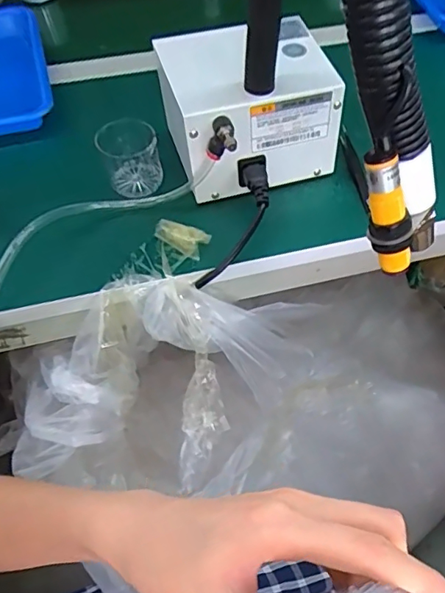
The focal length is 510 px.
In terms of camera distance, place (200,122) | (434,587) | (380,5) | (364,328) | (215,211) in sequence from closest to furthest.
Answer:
(434,587) → (380,5) → (200,122) → (215,211) → (364,328)

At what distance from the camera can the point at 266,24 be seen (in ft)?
1.511

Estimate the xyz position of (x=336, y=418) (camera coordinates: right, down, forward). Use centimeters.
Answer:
(14.6, 15.6, 61.9)

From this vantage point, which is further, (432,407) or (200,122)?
(432,407)

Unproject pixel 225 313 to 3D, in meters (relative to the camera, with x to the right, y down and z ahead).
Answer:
(0.005, 0.020, 0.531)

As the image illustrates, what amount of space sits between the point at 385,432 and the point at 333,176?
0.349m

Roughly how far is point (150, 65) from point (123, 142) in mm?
156

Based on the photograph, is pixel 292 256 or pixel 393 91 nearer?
pixel 393 91

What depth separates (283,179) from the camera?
22.29 inches

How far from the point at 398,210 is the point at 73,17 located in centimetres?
74.9

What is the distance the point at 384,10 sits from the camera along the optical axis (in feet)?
0.738

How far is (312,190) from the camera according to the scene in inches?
22.59

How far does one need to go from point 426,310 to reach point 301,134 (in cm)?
46.7

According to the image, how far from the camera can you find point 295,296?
59.8 centimetres

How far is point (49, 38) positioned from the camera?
0.900m

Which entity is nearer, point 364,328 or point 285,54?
point 285,54

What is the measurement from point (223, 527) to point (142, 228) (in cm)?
41.6

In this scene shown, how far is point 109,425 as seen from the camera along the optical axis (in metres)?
0.536

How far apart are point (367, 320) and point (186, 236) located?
0.322 metres

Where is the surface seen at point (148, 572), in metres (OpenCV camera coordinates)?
(-0.032, 0.118, 0.206)

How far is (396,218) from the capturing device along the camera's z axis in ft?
0.875

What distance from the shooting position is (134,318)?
0.539 metres

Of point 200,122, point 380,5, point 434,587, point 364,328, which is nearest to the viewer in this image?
point 434,587
